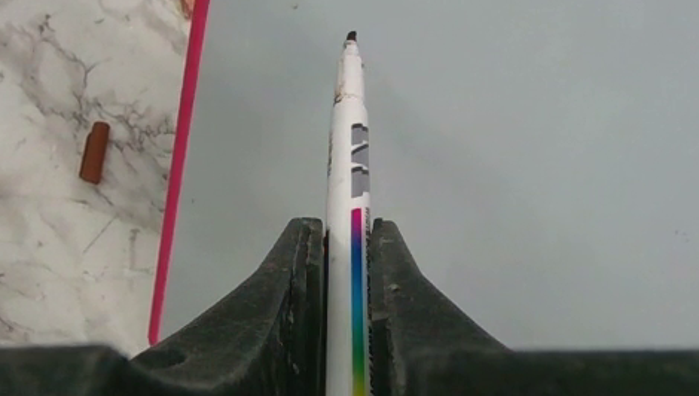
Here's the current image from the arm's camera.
From the camera's point of view, is the point at [177, 0] or the point at [467, 243] farther away? -> the point at [177, 0]
Depth-wise, which is further back, the point at [692, 94] or the point at [63, 168]? -> the point at [63, 168]
Depth check: which is nearer the camera, the point at [94, 96] or the point at [586, 37]? -> the point at [586, 37]
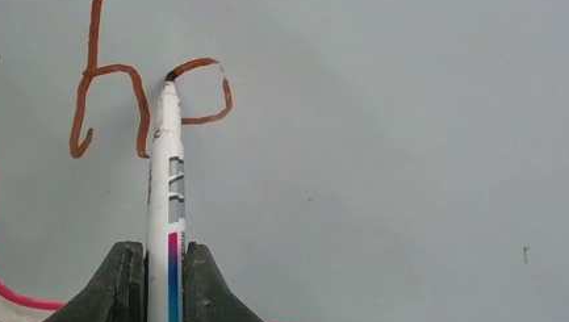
From the camera's point of view, is the point at [150, 304] or the point at [233, 117] farther away? -> the point at [233, 117]
Depth check: which is nearer the camera, the point at [199, 13] or the point at [509, 297]? -> the point at [199, 13]
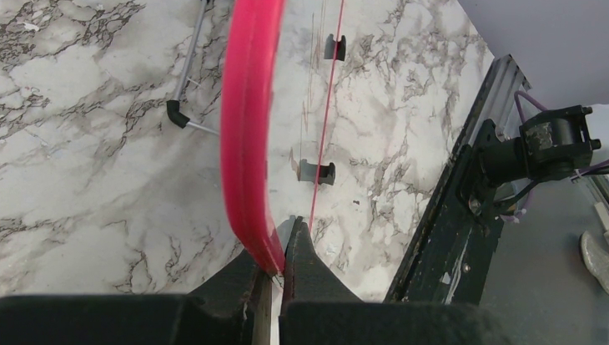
From the camera's point of view, is the point at [287, 56] or the point at [87, 306] farther away? -> the point at [287, 56]
Depth check: which is nearer the camera, the point at [307, 161] or the point at [244, 226]? -> the point at [244, 226]
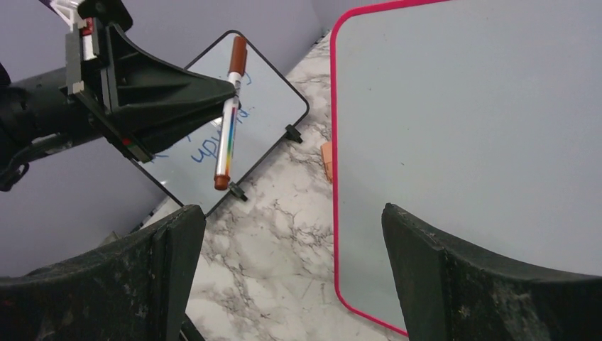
From the camera's point of view, is the point at [1, 172] or the point at [257, 158] farther away? -> the point at [257, 158]
Depth check: which is nearer the camera, the point at [329, 108] or the point at [292, 196]? -> the point at [292, 196]
